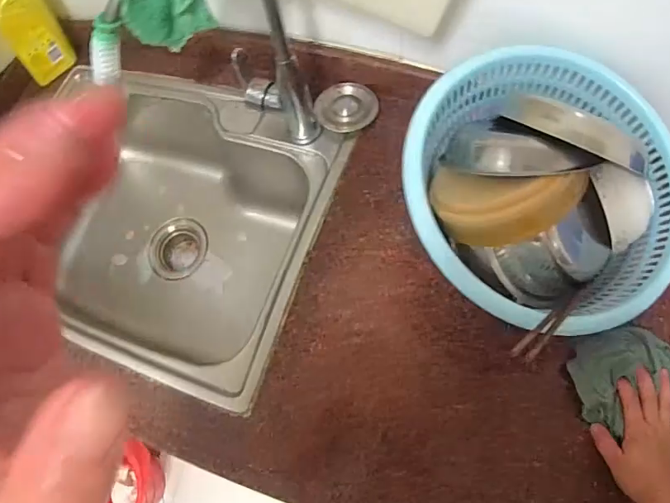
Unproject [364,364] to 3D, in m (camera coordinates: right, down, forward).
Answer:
(0.032, 0.125, 0.555)

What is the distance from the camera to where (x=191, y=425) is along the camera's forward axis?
1.809ft

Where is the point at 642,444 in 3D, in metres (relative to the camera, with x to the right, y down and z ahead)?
(0.324, 0.201, 0.439)

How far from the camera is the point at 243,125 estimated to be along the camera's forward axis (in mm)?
693

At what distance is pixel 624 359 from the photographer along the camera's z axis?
19.69 inches

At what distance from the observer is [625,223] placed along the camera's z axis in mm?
443

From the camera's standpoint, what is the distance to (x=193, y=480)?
120.1 cm

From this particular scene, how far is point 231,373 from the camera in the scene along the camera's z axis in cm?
56.9

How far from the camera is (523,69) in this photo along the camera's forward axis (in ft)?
1.657

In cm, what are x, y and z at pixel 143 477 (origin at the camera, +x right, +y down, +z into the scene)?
(-47.6, 51.7, 106.9)

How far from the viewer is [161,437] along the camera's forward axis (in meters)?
0.541

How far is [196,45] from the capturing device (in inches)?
27.91
